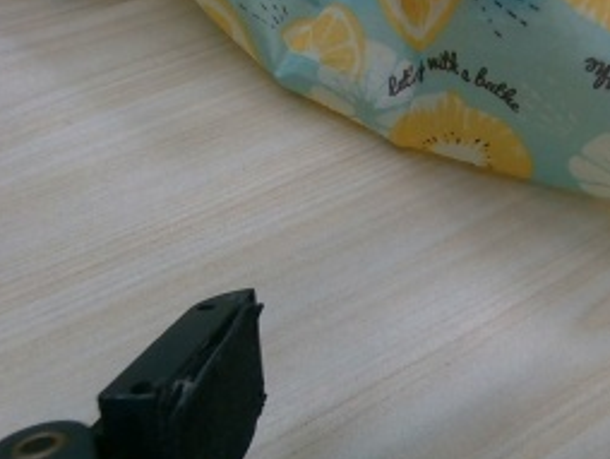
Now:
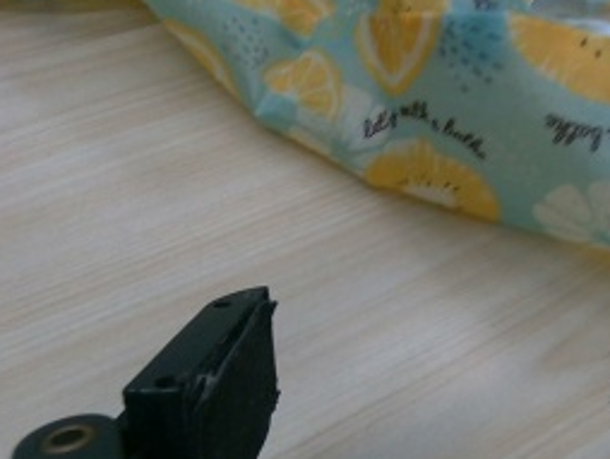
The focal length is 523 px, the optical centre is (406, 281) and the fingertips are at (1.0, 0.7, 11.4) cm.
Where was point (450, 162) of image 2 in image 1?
[481, 115]
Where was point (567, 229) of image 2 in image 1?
[605, 183]
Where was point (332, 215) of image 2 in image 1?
[358, 177]
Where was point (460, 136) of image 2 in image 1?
[492, 87]
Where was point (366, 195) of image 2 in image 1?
[392, 156]
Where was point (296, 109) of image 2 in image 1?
[318, 68]
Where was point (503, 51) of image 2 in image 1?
out of view
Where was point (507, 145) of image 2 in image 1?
[543, 93]
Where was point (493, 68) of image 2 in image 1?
[529, 10]
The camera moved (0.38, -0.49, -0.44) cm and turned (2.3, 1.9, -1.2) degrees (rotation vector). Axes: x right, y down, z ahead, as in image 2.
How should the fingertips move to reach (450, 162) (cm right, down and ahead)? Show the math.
Match in image 1: (481, 115)
Lens distortion: small
Corrected for the turn = (481, 115) rotated by (-2.3, -1.9, 1.2) degrees = (466, 140)
Parallax in y = 140 - 162 = -22 px
Pixels from centre = 140 - 281 = -141 px
Depth = (focal length * move down - pixels from centre * move ahead) / parallax = (523 * (-0.49) - (-141) * (-0.44)) / (-22) = (-256.27 - 62.04) / (-22) = -318.31 / (-22) = 14.5 cm
Right of the camera = (x - centre x) * depth / focal length = (450 - 406) * 14.5 / 523 = 1.2 cm
Down from the camera = (y - centre y) * depth / focal length = (162 - 281) * 14.5 / 523 = -3.3 cm
Offset = (right, down, depth) - fingertips = (1.2, -3.3, 14.5) - (1.0, 0.7, 11.4) = (0.2, -4.0, 3.1) cm
Between the fingers? no
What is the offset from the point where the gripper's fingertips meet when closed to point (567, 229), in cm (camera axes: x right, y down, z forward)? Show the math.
Match in image 1: (605, 183)
Lens distortion: small
Corrected for the turn = (605, 183) rotated by (-2.3, -1.9, 1.2) degrees = (586, 210)
Parallax in x = 586 - 567 = 19 px
Pixels from centre = 586 - 406 = 180 px
Depth = (focal length * move right - pixels from centre * move ahead) / parallax = (523 * 0.38 - 180 * (-0.44)) / 19 = (198.74 - (-79.2)) / 19 = 277.94 / 19 = 14.6 cm
Right of the camera = (x - centre x) * depth / focal length = (567 - 406) * 14.6 / 523 = 4.5 cm
Down from the camera = (y - centre y) * depth / focal length = (229 - 281) * 14.6 / 523 = -1.5 cm
Offset = (right, down, depth) - fingertips = (4.5, -1.5, 14.6) - (1.0, 0.7, 11.4) = (3.5, -2.2, 3.2) cm
Between the fingers? no
